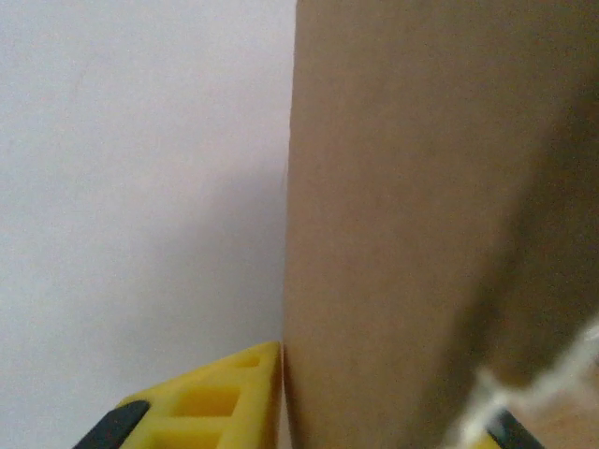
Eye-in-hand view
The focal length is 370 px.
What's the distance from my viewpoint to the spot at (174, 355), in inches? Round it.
The depth is 5in.

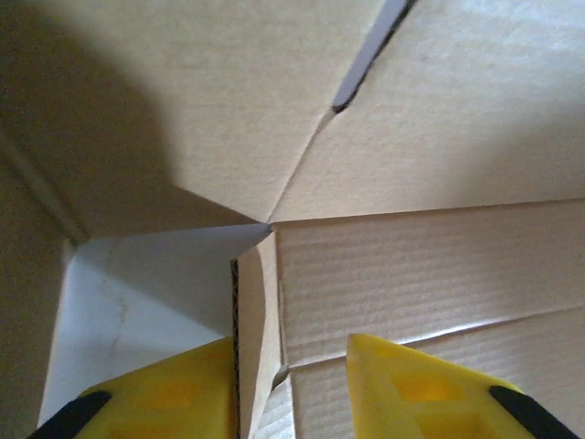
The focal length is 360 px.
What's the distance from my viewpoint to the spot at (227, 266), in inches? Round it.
The depth is 4in.

